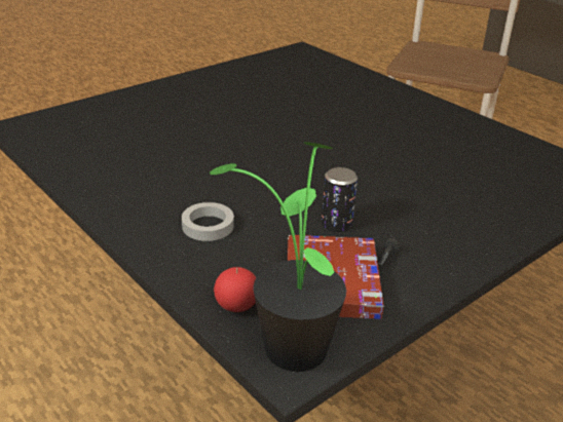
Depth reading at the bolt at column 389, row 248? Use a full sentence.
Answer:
The bolt at column 389, row 248 is at a depth of 4.4 feet.
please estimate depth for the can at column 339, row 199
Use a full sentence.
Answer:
From the viewpoint of this photo, the can at column 339, row 199 is 4.5 feet away.
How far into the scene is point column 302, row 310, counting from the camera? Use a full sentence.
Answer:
Point column 302, row 310 lies at roughly 3.3 feet from the camera.
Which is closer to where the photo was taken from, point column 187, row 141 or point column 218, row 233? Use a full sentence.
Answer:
The nearer to the camera, of point column 187, row 141 and point column 218, row 233, is point column 218, row 233.
